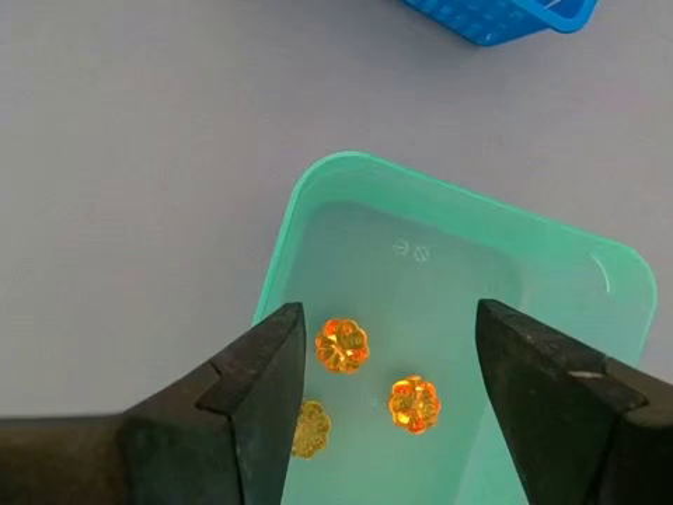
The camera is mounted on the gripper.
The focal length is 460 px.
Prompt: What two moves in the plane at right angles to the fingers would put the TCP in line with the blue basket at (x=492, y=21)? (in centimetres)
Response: 4.6 centimeters right, then 7.8 centimeters up

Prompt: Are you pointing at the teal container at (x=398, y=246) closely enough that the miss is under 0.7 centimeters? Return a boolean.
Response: False

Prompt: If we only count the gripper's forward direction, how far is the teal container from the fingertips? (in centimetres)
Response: Around 9.7 centimeters

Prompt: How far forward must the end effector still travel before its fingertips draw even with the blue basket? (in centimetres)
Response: Around 10.2 centimeters

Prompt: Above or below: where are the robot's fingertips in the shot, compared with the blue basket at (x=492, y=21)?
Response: Below

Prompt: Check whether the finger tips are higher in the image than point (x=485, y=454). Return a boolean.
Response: True

